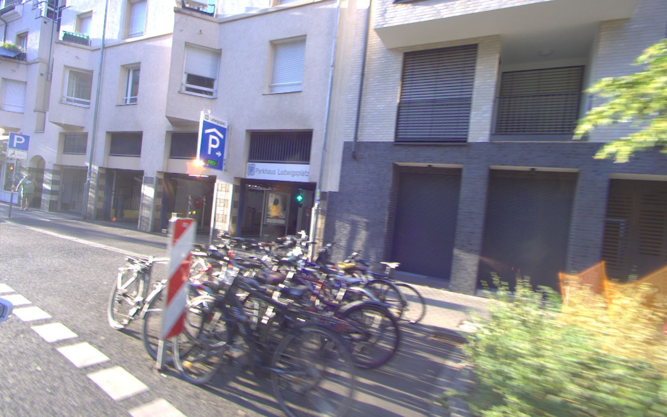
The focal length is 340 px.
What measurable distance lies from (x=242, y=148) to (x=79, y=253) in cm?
524

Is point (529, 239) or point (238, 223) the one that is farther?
point (238, 223)

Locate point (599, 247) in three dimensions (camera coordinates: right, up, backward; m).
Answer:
(5.19, -0.55, -6.73)

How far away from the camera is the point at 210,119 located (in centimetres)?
1068

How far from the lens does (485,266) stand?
325 inches

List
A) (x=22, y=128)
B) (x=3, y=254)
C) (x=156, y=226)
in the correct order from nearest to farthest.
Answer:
(x=3, y=254), (x=156, y=226), (x=22, y=128)

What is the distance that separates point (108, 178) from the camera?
15413mm

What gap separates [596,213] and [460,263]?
278 centimetres

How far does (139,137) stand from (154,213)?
3365mm

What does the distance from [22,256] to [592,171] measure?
11.6m

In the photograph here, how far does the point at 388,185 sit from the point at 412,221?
1.16 metres

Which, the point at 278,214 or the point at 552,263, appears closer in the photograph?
the point at 552,263

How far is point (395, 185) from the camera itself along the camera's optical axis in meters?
9.13

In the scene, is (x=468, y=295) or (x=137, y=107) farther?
(x=137, y=107)

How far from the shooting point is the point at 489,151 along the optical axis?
7698 mm

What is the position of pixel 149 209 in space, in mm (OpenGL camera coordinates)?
(-7148, 323, -13238)

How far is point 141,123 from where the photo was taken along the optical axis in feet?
44.8

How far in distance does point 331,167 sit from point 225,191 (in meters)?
4.00

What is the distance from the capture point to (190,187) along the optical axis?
63.1 feet

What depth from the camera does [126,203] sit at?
58.6 ft

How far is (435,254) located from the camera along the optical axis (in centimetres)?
880

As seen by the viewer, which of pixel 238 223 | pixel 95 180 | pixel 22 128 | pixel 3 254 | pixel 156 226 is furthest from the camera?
pixel 22 128

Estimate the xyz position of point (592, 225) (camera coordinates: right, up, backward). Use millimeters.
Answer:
(5103, -139, -6804)
